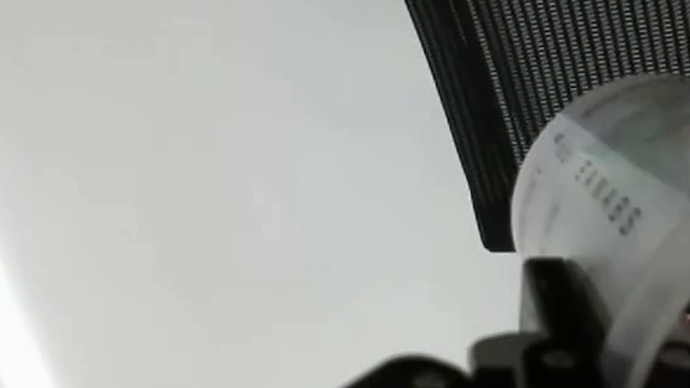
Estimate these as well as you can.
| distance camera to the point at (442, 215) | 86 centimetres. |
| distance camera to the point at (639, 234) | 14 centimetres. |
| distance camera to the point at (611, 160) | 17 centimetres. |
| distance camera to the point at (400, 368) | 12 centimetres. |
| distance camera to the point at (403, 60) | 78 centimetres. |
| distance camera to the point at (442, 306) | 91 centimetres. |
